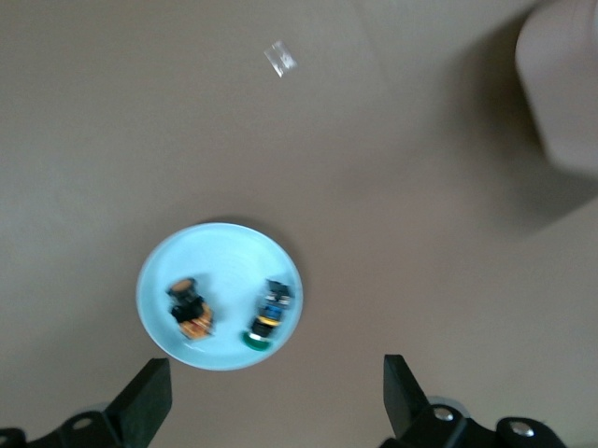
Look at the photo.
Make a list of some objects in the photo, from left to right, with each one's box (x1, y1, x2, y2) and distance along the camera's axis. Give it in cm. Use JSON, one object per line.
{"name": "light blue plate", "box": [136, 223, 303, 371], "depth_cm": 42.5}
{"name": "brown black toy figure", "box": [166, 278, 213, 340], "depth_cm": 40.5}
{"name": "blue black toy figure", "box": [243, 280, 291, 351], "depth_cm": 41.1}
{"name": "clear plastic piece", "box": [264, 41, 297, 77], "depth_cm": 38.1}
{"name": "white plastic container", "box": [516, 0, 598, 175], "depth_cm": 33.2}

